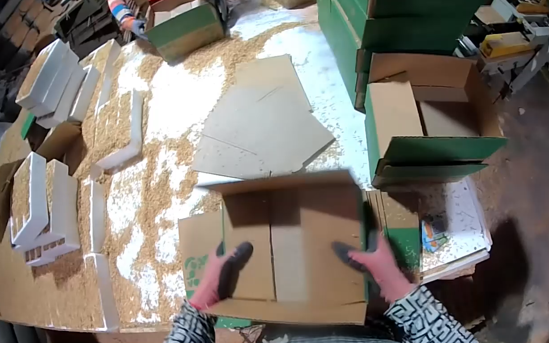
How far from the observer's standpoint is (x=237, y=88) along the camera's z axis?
819mm

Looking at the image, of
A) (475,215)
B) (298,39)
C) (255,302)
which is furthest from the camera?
(298,39)

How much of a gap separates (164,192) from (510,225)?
171.9cm

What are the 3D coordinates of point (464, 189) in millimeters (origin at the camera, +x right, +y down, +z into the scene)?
(511, 40, 613)

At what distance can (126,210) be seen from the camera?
778 mm

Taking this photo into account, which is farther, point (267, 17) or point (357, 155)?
point (267, 17)

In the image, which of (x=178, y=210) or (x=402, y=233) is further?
(x=178, y=210)

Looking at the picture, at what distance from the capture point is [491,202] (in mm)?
1212

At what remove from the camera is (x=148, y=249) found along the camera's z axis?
2.381ft

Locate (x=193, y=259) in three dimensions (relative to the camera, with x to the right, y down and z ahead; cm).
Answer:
(-20.0, 20.6, 61.7)

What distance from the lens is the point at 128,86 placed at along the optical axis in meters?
0.97

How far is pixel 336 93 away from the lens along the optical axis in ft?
2.54

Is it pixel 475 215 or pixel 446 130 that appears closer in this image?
pixel 446 130

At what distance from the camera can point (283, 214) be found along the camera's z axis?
0.44 meters

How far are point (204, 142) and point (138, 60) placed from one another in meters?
0.57

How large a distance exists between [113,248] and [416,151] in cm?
87.9

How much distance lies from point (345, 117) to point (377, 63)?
0.744ft

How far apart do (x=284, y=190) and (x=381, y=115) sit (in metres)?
0.25

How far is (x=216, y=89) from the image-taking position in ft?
2.83

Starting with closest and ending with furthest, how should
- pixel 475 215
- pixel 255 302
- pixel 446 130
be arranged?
pixel 255 302 → pixel 446 130 → pixel 475 215

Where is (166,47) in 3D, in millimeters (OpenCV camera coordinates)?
(-405, -453, 877)

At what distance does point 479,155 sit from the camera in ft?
1.41

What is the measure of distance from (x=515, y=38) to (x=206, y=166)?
1.39 m
